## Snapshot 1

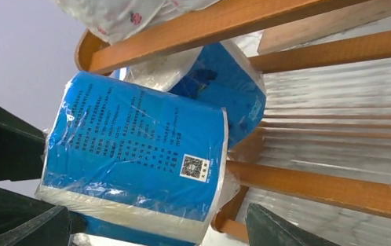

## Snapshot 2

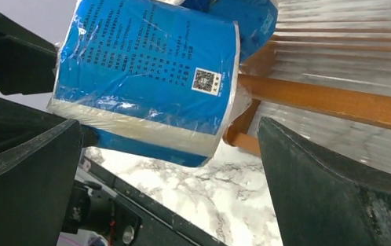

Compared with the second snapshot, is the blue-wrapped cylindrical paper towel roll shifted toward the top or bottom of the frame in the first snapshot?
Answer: bottom
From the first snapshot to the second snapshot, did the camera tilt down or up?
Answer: down
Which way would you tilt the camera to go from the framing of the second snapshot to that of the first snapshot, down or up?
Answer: up
